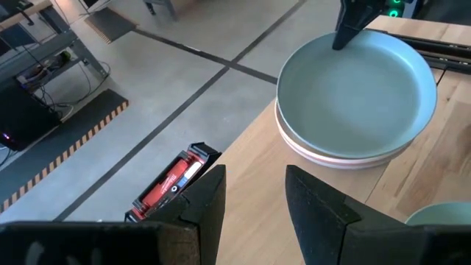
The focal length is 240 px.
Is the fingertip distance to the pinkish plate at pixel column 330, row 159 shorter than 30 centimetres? Yes.
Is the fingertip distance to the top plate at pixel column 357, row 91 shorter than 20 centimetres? No.
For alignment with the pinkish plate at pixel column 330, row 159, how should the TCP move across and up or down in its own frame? 10.3 centimetres to the right / 7.1 centimetres down.
